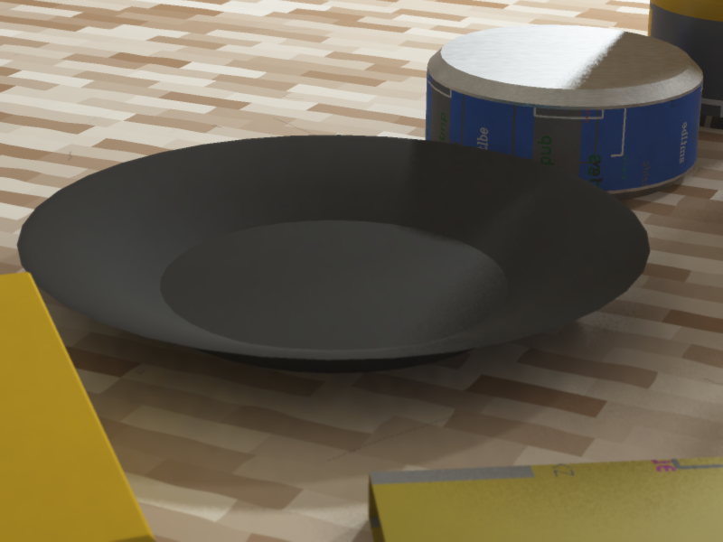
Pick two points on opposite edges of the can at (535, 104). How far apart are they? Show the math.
Real size ≈ 8.3 cm
Endpoints: (426, 91), (699, 125)
Size in the image = sqrt((699 - 426)^2 + (125 - 91)^2) = 275 px
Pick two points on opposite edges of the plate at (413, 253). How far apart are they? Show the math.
Real size ≈ 15.4 cm
Endpoints: (19, 253), (649, 253)
Size in the image = 649 - 19 = 630 px
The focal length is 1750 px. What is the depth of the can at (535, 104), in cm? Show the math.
Distance from the camera = focal length * real size / size in the image = 1750 * 8.3 / 275 = 52.8 cm
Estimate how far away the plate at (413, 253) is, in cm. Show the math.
Distance from the camera = focal length * real size / size in the image = 1750 * 15.4 / 630 = 42.8 cm
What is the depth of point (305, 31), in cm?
70.8
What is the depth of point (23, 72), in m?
0.646
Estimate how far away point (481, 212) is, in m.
0.482
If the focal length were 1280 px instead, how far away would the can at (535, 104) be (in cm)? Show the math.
Distance from the camera = focal length * real size / size in the image = 1280 * 8.3 / 275 = 38.6 cm
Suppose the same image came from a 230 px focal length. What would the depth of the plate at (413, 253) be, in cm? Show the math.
Distance from the camera = focal length * real size / size in the image = 230 * 15.4 / 630 = 5.6 cm
